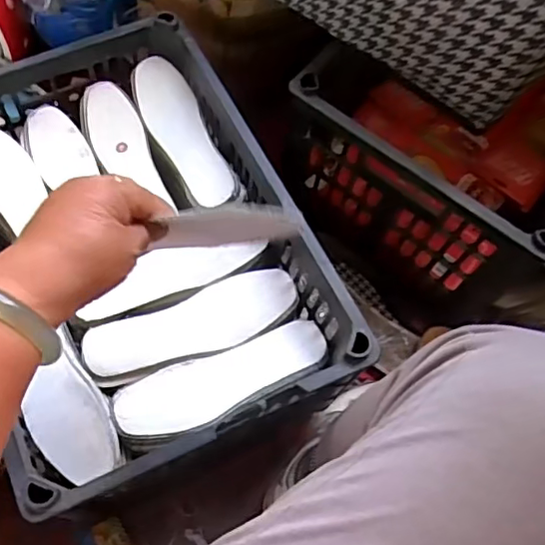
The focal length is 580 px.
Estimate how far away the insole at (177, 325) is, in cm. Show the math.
Edge pixels: (84, 363), (295, 286)
Physical span ≈ 24.1 cm
Span in the image = √((295 - 84)² + (363 - 286)²) = 225 px
Distance = focal length × physical span / span in the image = 580 × 24.1 / 225 = 62.1 cm
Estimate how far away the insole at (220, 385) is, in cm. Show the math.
Edge pixels: (115, 421), (326, 345)
Physical span ≈ 23.1 cm
Span in the image = √((326 - 115)² + (421 - 345)²) = 224 px
Distance = focal length × physical span / span in the image = 580 × 23.1 / 224 = 59.8 cm
